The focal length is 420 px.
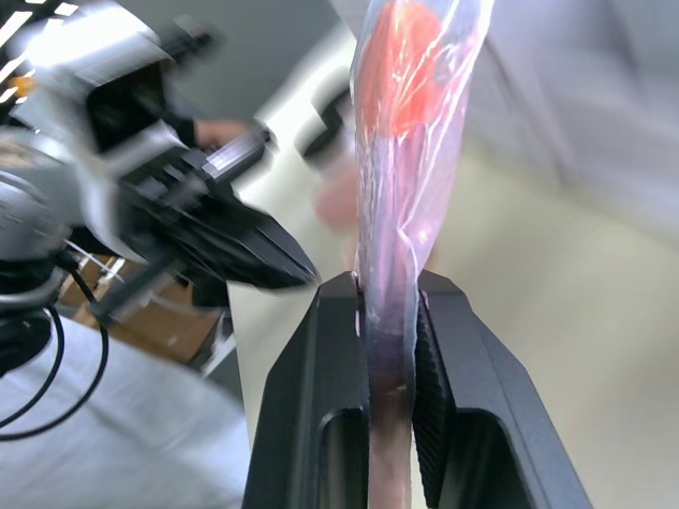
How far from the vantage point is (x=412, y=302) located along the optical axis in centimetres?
7.3

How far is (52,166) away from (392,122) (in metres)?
0.24

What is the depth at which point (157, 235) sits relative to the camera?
185 mm

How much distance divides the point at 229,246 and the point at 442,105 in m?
0.10

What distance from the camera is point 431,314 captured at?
0.07 m

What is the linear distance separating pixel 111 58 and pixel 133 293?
0.302 feet

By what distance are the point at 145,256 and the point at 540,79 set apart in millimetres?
176

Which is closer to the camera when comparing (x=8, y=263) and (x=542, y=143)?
(x=542, y=143)

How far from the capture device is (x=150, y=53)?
6.38 inches

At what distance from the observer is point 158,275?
0.18 metres

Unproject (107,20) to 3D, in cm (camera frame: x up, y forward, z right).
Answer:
(8.8, 15.6, -8.7)

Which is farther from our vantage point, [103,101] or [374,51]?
[103,101]

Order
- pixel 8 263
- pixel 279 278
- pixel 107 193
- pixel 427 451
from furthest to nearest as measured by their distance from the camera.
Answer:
1. pixel 8 263
2. pixel 107 193
3. pixel 279 278
4. pixel 427 451

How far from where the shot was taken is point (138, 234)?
0.19 metres

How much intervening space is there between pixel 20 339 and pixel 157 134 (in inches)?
7.70

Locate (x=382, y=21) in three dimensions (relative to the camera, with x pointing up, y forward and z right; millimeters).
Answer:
(43, 77, 8)

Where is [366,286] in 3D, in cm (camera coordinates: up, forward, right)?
(-0.6, 7.5, 0.5)

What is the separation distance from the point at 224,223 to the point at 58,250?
0.663 ft

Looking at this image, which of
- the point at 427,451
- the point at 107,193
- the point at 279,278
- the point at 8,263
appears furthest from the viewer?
the point at 8,263

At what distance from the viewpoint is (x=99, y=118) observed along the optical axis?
161 millimetres

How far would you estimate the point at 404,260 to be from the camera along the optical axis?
73 millimetres

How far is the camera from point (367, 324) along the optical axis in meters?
0.07

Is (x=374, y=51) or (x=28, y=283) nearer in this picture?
(x=374, y=51)
